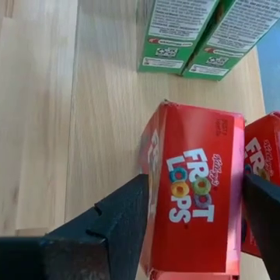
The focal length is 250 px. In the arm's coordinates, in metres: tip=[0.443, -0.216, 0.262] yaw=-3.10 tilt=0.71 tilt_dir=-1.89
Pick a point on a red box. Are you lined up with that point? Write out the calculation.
Red box: pixel (193, 197)
Going straight down, the gripper lands at: (199, 183)
Offset right in the picture ≈ -0.006 m
Offset up in the picture ≈ -0.007 m
Picture right, in the arm's axes = (cos(yaw), sin(yaw)) = (cos(-3.10), sin(-3.10)) = (-0.999, -0.042)
Picture up, in the arm's axes = (-sin(yaw), cos(yaw)) = (0.042, -0.999)
Move = offset right * picture right + offset up * picture up = -0.006 * (-0.999, -0.042) + (-0.007) * (0.042, -0.999) = (0.006, 0.007) m
Target = tip + move = (0.443, -0.216) + (0.006, 0.007) = (0.449, -0.209) m
Distance to move = sqrt(0.006^2 + 0.007^2) = 0.009 m
Lined up (within 0.02 m)? 0.009 < 0.02, so yes
